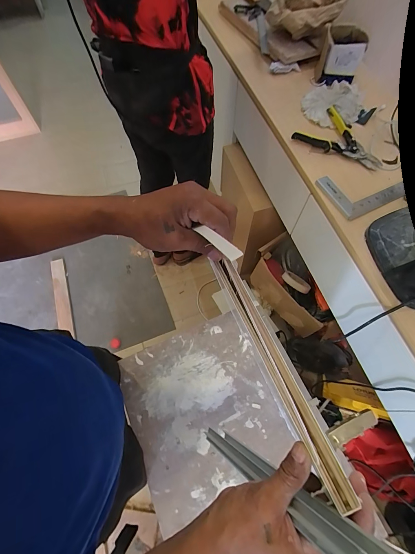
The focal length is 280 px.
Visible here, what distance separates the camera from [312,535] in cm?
21.9

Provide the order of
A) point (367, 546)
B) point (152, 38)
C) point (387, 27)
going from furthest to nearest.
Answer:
point (387, 27)
point (152, 38)
point (367, 546)

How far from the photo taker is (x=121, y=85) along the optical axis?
0.676 metres

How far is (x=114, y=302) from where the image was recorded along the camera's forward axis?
1426mm

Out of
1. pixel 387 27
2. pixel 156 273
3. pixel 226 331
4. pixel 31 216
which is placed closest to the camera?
pixel 31 216

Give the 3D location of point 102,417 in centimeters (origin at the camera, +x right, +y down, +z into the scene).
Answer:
(-12.3, 16.3, 32.3)

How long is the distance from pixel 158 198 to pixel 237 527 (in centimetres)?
32.0

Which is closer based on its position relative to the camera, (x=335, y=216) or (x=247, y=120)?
(x=335, y=216)

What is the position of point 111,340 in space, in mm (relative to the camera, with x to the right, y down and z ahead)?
(-452, 300, 1311)

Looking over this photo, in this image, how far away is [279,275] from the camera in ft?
3.500

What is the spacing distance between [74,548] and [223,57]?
1128 mm

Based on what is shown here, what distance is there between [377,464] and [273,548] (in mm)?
1120

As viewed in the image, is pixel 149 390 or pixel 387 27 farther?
pixel 387 27

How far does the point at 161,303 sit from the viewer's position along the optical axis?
4.711 feet

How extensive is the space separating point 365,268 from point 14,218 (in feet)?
2.078

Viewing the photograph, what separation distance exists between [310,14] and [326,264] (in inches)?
28.72

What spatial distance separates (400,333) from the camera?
0.573 metres

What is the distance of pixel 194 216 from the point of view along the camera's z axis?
0.292 m

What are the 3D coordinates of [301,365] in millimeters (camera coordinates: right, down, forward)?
(428, 406, 1268)

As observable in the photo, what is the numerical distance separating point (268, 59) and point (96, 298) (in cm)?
123.4

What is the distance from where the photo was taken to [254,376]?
0.736 m

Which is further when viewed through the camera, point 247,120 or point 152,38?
point 247,120

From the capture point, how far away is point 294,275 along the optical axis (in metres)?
1.082
